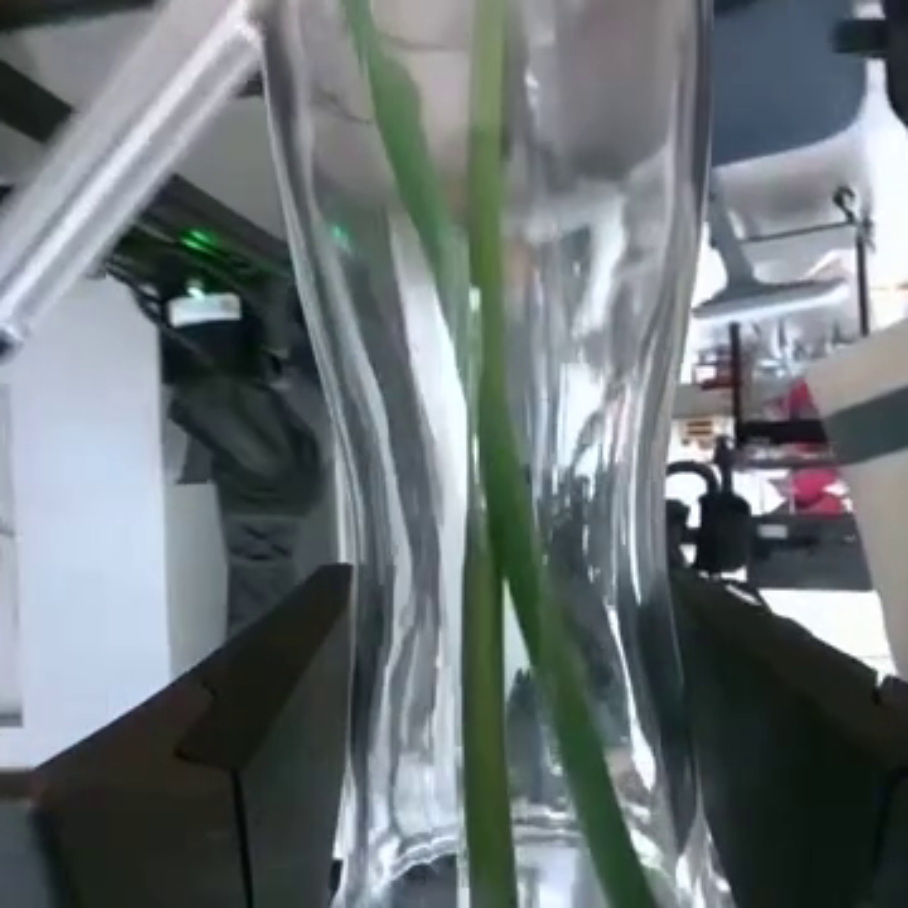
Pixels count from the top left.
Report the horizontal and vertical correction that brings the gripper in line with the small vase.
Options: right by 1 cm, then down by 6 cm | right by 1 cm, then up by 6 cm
right by 1 cm, then up by 6 cm
